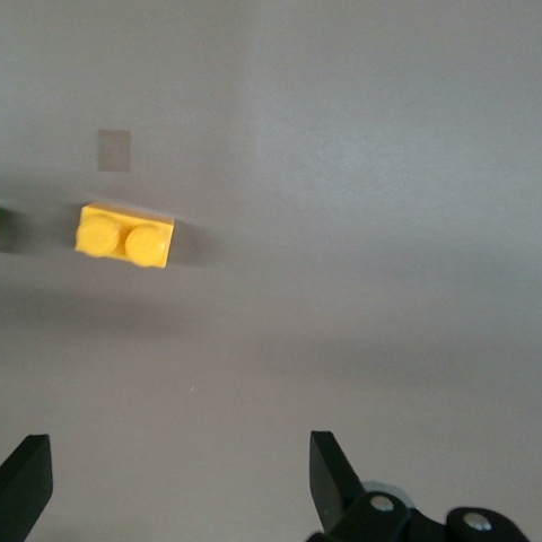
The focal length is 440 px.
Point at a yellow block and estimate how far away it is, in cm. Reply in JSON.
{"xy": [112, 232], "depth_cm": 28.2}
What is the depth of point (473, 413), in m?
0.400
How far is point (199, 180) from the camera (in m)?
0.329
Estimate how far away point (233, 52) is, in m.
0.310
